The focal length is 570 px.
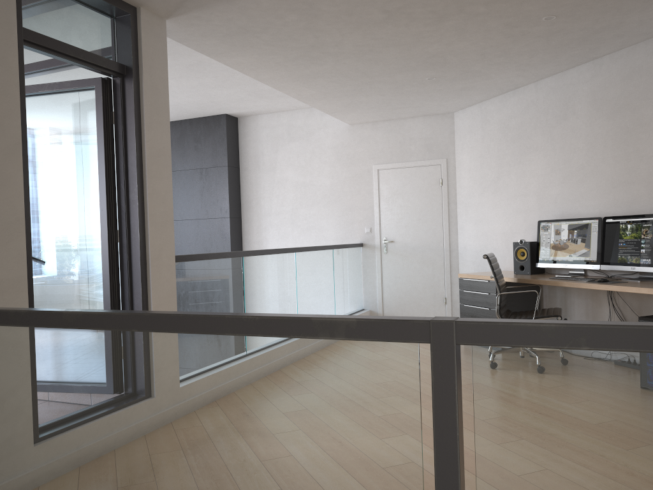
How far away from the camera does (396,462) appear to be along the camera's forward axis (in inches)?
49.5

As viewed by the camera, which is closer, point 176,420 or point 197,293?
point 176,420

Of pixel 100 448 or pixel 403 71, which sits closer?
pixel 100 448

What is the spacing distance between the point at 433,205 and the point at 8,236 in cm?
538

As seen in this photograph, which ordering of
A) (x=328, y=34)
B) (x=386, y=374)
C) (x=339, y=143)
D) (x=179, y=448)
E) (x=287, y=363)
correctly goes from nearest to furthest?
(x=386, y=374) → (x=287, y=363) → (x=179, y=448) → (x=328, y=34) → (x=339, y=143)

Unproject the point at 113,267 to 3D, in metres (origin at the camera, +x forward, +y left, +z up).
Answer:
(3.61, 1.36, -0.14)

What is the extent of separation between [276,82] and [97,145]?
2320mm

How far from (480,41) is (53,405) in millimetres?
4044

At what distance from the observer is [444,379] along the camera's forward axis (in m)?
1.19

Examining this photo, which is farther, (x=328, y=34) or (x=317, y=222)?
(x=317, y=222)

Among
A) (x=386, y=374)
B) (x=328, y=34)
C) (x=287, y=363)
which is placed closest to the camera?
(x=386, y=374)

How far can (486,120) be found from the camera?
651 cm

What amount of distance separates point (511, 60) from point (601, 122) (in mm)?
979

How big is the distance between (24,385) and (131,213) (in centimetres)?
202

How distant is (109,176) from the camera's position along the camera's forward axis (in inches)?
142

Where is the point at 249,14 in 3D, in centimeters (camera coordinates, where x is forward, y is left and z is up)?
(380, 52, 155)

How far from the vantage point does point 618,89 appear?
4862mm

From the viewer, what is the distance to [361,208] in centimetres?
761

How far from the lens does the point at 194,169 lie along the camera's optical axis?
325 inches

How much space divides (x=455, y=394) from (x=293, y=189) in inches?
274

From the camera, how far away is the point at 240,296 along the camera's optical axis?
478cm

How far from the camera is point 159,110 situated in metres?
3.75

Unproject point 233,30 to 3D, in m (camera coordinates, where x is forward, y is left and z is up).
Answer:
(4.08, 0.67, 1.54)
